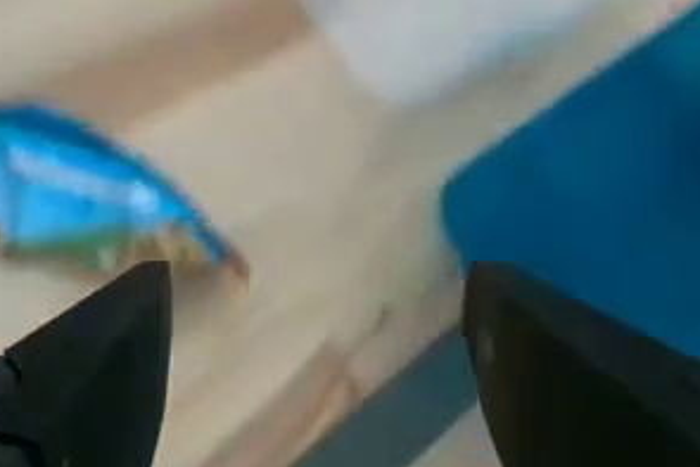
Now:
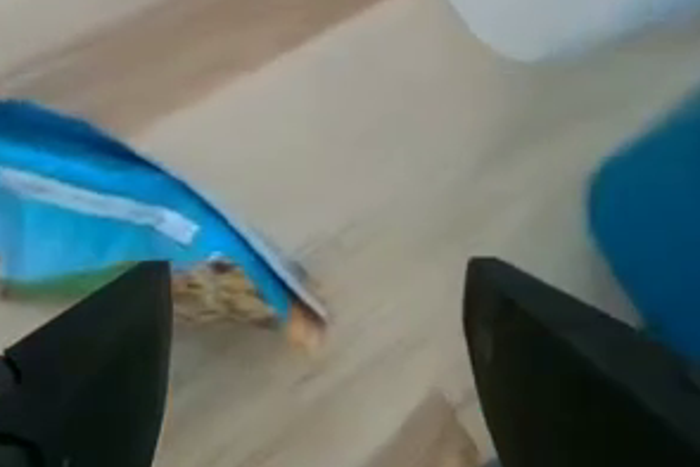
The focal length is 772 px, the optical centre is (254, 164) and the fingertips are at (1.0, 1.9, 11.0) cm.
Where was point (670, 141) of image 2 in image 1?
[492, 154]
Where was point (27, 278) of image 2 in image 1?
[27, 242]
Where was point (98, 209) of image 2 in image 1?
[84, 188]
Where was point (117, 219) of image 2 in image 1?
[98, 194]
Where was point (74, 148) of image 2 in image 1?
[66, 143]
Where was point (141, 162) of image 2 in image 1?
[116, 156]
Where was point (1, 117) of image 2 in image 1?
[13, 119]
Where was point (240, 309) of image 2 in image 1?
[190, 255]
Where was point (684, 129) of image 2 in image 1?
[511, 150]
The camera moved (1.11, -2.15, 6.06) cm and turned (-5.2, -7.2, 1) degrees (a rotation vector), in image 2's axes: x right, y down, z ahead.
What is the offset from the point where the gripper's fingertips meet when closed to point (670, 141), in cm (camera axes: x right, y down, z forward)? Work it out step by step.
Match in image 1: (492, 154)
Lens distortion: small
Corrected for the turn = (492, 154) rotated by (5.2, 7.2, -1) degrees = (604, 76)
Disparity in x = 604 - 670 = -66 px
Pixels from centre = 604 - 254 = 350 px
Depth = (focal length * move right - pixels from centre * move ahead) / disparity = (772 * 1.11 - 350 * 6.06) / (-66) = (856.92 - 2121) / (-66) = -1264.08 / (-66) = 19.2 cm
Right of the camera = (x - centre x) * depth / focal length = (670 - 254) * 19.2 / 772 = 10.3 cm
Down from the camera = (y - centre y) * depth / focal length = (141 - 164) * 19.2 / 772 = -0.6 cm
From the fingertips = (right, down, depth) - fingertips = (10.3, -0.6, 19.2) - (1.0, 1.9, 11.0) = (9.3, -2.5, 8.2) cm
If I closed now, would that point be between the fingertips? no
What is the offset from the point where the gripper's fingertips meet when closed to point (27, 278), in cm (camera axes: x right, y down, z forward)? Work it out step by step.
Match in image 1: (27, 242)
Lens distortion: small
Corrected for the turn = (27, 242) rotated by (5.2, 7.2, -1) degrees = (131, 173)
Disparity in y = 173 - 278 = -105 px
Pixels from centre = 173 - 164 = 9 px
Depth = (focal length * move down - pixels from centre * move ahead) / disparity = (772 * (-2.15) - 9 * 6.06) / (-105) = (-1659.8 - 54.54) / (-105) = -1714.34 / (-105) = 16.3 cm
Right of the camera = (x - centre x) * depth / focal length = (27 - 254) * 16.3 / 772 = -4.8 cm
Down from the camera = (y - centre y) * depth / focal length = (278 - 164) * 16.3 / 772 = 2.4 cm
From the fingertips = (right, down, depth) - fingertips = (-4.8, 2.4, 16.3) - (1.0, 1.9, 11.0) = (-5.8, 0.5, 5.3) cm
If I closed now, would that point be between the fingertips? no
